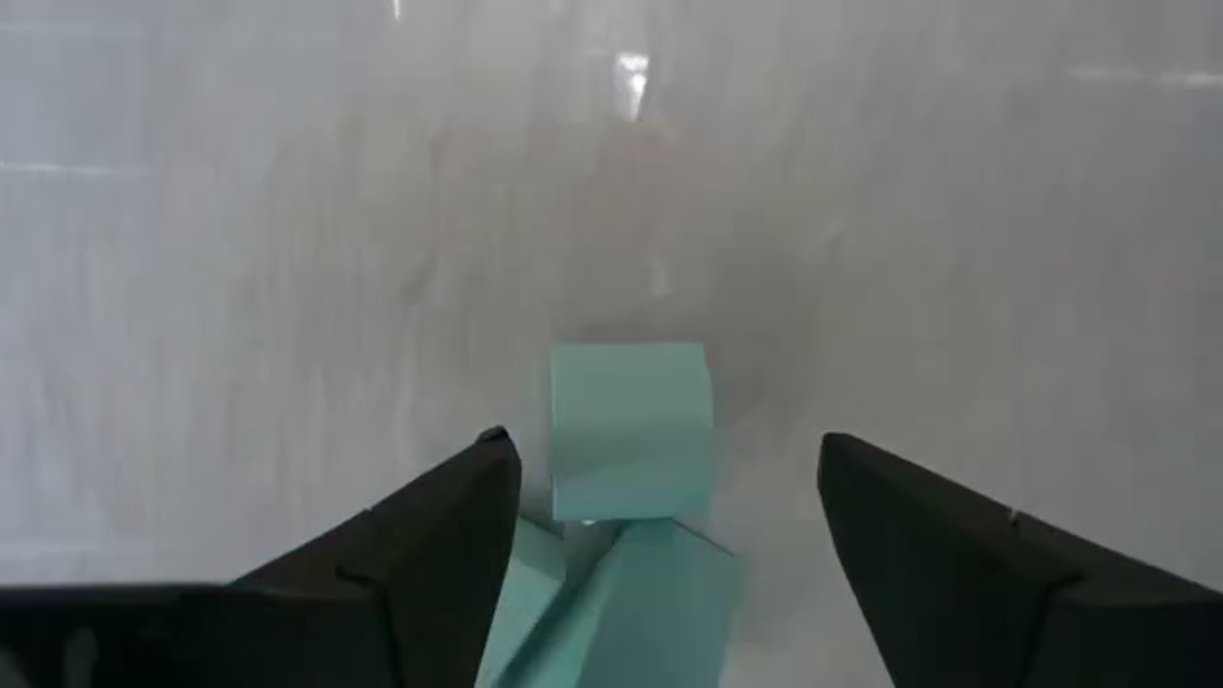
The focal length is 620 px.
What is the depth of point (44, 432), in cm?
12.3
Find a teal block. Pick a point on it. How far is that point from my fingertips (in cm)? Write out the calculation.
Where the fingertips would meet: pixel (674, 458), depth: about 11.0 cm
Teal block: pixel (635, 450), depth: about 10.9 cm
Forward = object depth - fingertip depth = 10.9 - 11.0 = -0.1 cm
Right of the fingertips: about -0.7 cm
Down from the fingertips: about -0.2 cm
Straight-line distance = sqrt(forward^2 + right^2 + down^2) = sqrt((-0.1)^2 + (-0.7)^2 + (-0.2)^2) = 0.7 cm
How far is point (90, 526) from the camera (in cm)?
12.8
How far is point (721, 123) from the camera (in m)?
0.129
